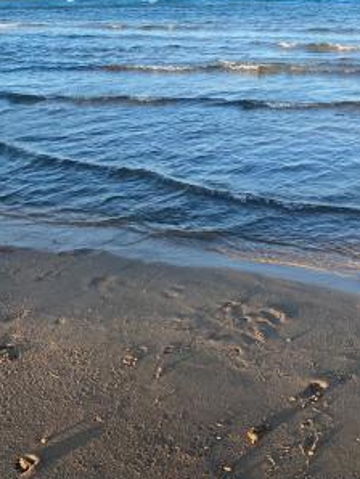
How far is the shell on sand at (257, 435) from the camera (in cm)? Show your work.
Opposite edges: (248, 442), (267, 423)
Actual span ≈ 16.9 cm
Span in the image = √((267 − 248)² + (442 − 423)²) = 27 px
Focal length ≈ 600 px
Distance from the camera = focal length × actual span ÷ span in the image = 600 × 16.9 ÷ 27 = 375.6 cm
